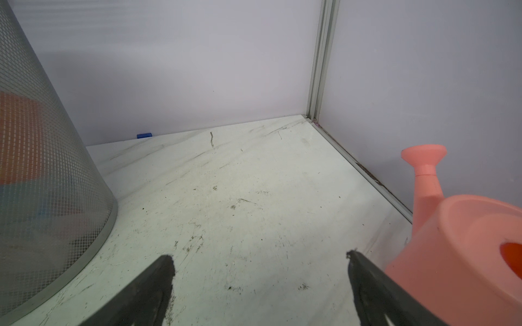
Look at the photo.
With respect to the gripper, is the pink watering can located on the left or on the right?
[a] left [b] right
[b]
